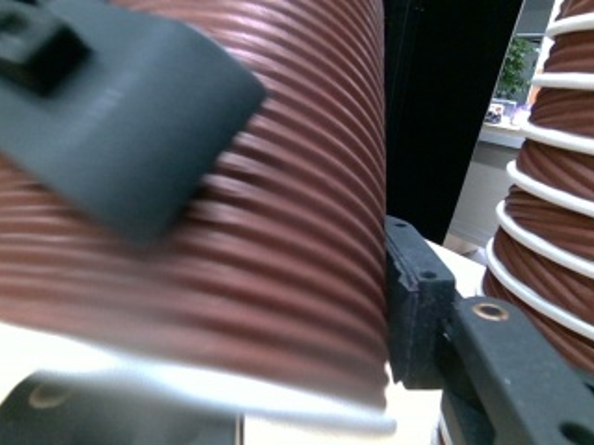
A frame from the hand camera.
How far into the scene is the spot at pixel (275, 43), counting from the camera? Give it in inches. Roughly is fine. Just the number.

3

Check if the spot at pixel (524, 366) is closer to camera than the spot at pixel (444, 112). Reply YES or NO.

YES

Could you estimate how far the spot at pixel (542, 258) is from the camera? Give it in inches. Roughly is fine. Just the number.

4

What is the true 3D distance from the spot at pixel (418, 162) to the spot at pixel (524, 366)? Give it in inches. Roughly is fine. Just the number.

43

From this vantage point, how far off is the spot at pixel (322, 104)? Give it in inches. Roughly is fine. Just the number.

3

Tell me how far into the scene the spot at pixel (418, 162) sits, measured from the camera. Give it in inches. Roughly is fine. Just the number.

43

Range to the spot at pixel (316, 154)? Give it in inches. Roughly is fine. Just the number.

3

